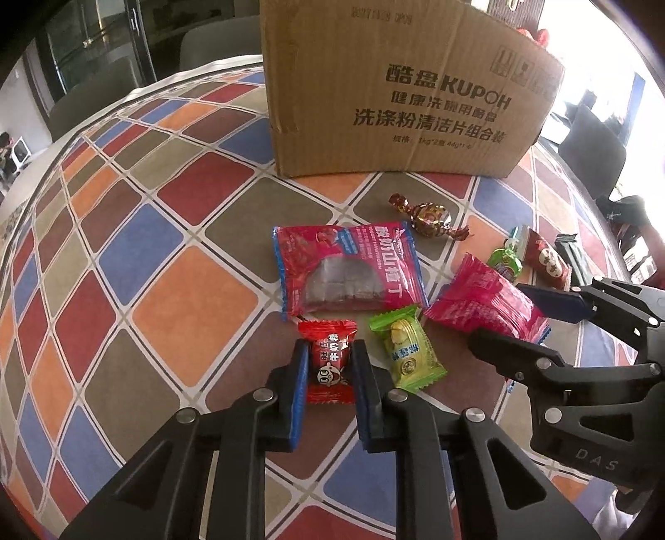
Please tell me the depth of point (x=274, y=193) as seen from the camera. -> It's roughly 0.175 m from the lens.
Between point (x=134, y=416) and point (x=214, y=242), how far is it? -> It's about 0.124 m.
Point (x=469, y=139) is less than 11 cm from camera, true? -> no
